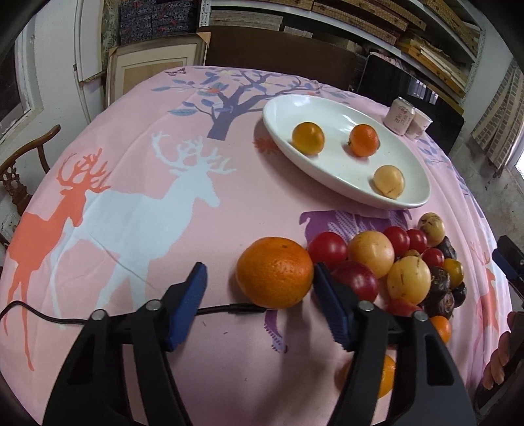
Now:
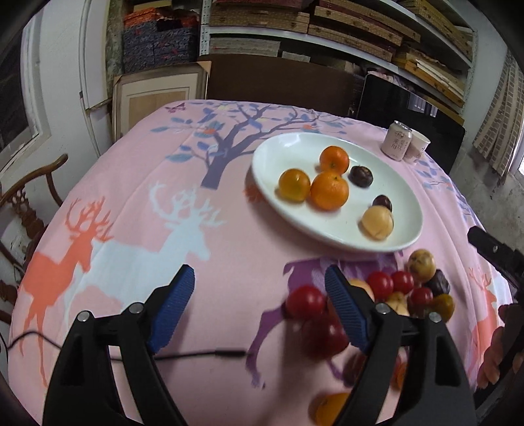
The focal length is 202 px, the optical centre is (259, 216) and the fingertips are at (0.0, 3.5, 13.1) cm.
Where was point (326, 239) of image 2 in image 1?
[343, 188]
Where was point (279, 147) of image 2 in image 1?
[289, 105]
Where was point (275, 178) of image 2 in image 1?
[288, 131]
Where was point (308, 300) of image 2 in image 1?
[330, 250]
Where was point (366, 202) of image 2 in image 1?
[375, 164]
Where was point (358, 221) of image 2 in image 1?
[369, 179]
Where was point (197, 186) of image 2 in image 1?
[203, 137]
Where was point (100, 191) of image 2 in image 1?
[96, 143]
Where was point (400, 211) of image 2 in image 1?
[408, 177]
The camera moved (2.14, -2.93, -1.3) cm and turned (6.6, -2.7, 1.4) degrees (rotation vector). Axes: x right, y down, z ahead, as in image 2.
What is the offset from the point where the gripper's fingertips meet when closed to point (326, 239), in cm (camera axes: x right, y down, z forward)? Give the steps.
Match in image 1: (343, 188)
Lens distortion: too large to triangulate
Estimated depth ~ 17.6 cm
Right of the camera ~ 6.1 cm
Down from the camera ~ 2.1 cm
Offset = (right, down, depth) - fingertips = (6.1, 2.1, 17.6) - (0.0, 3.5, 13.1) = (6.1, -1.4, 4.5) cm
Between the fingers? no
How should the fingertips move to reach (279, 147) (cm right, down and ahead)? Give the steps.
Match in image 1: (289, 105)
Lens distortion: large, but it mostly cancels out here
Without the rotation = (289, 105) rotated by (-6.6, 2.7, -1.4) degrees = (295, 132)
Parallax in x = 295 - 279 = 16 px
Pixels from centre = 295 - 259 = 36 px
Depth = (focal length * move right - pixels from centre * move ahead) / parallax = (202 * 2.14 - 36 * (-1.3)) / 16 = (432.28 - (-46.8)) / 16 = 479.08 / 16 = 29.9 cm
Right of the camera ~ 3.2 cm
Down from the camera ~ -10.7 cm
Offset = (right, down, depth) - fingertips = (3.2, -10.7, 29.9) - (0.0, 3.5, 13.1) = (3.2, -14.2, 16.8) cm
Between the fingers? no
